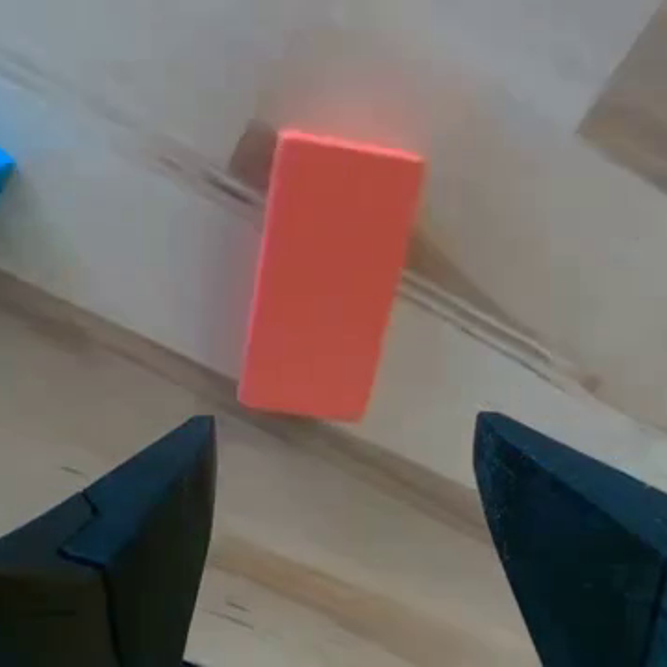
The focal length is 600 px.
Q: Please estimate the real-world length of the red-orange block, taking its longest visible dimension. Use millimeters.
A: 60 mm
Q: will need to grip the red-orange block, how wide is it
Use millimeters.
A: 29 mm
